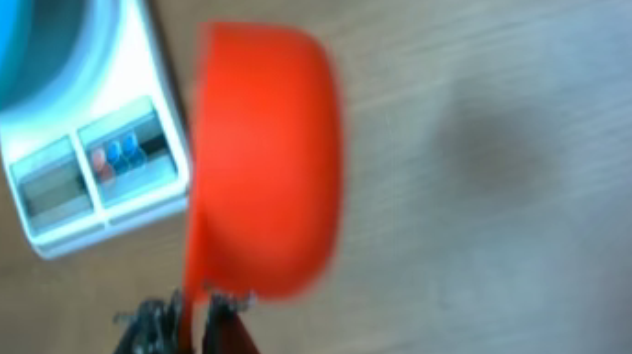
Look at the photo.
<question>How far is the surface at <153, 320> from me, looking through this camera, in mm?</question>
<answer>82 mm or so.</answer>
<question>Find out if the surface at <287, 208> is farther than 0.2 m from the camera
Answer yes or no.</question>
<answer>No</answer>
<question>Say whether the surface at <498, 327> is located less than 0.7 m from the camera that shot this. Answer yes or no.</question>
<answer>Yes</answer>
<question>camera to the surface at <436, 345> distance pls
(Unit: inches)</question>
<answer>The surface at <436, 345> sits about 12.0 in away.</answer>
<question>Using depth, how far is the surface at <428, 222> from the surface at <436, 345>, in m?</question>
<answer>About 0.058 m.</answer>
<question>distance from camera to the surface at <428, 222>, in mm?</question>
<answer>Maybe 304 mm.</answer>
